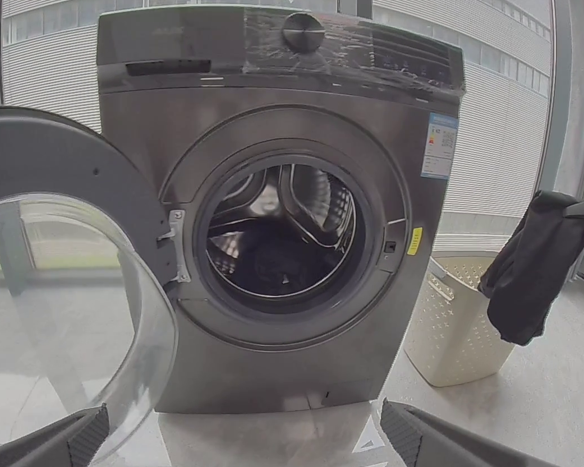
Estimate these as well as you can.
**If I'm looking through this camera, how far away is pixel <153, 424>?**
It's 0.560 m away.

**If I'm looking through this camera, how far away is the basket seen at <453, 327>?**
It's 0.713 m away.

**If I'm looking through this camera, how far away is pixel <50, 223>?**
It's 0.230 m away.

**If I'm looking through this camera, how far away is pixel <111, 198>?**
It's 0.291 m away.

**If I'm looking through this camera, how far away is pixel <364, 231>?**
It's 0.518 m away.

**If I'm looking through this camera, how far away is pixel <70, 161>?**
It's 0.235 m away.

